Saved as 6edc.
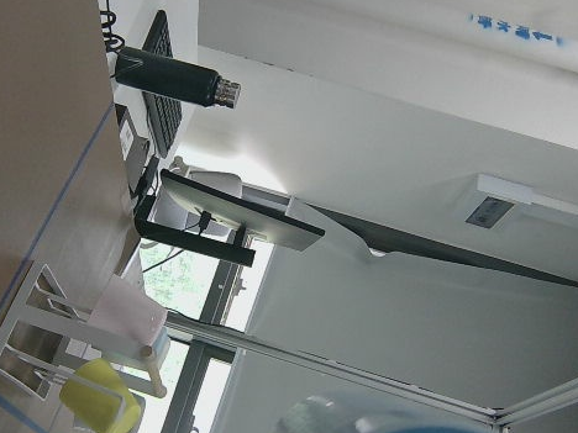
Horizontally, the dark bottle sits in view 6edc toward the left.
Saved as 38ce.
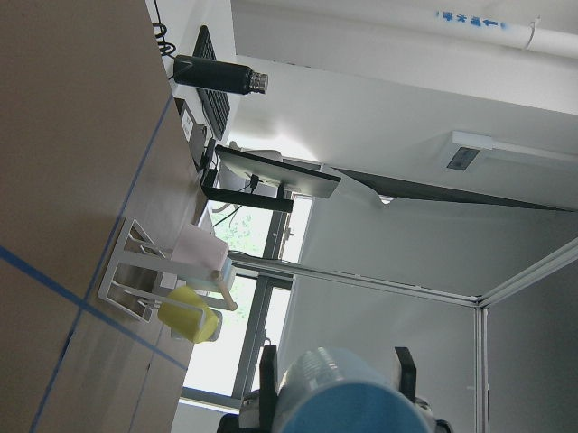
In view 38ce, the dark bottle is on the left.
